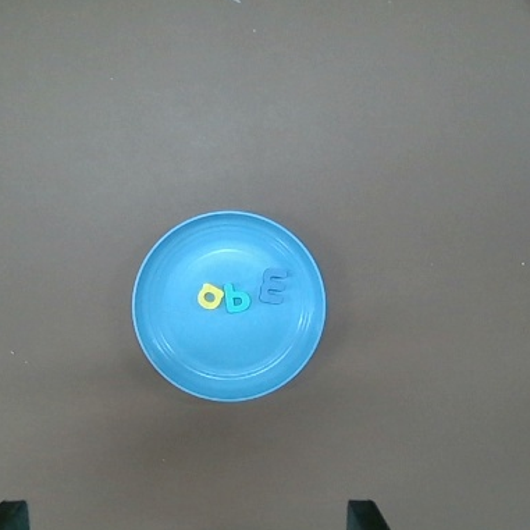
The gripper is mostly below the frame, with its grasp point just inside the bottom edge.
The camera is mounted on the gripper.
Tell me the end-effector-frame translation to the blue plate at pixel [227, 290]. Round it. Spell it out.
one centimetre right, five centimetres up, forty-one centimetres forward
